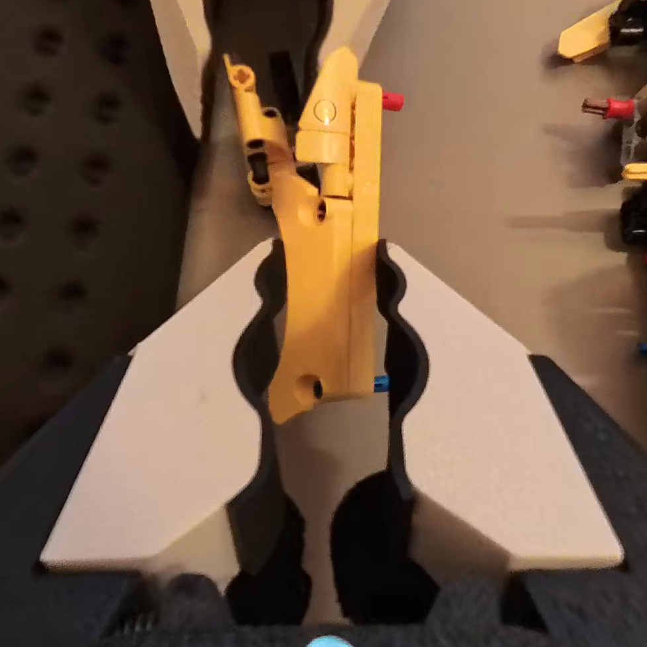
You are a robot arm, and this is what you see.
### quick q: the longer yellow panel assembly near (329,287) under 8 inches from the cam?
yes

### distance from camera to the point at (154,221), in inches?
about 6.9 inches

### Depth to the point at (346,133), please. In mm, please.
about 139 millimeters

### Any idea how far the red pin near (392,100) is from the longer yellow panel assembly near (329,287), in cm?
about 5.6 centimeters

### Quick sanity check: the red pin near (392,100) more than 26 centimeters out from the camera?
no

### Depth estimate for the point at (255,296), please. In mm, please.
about 109 millimeters

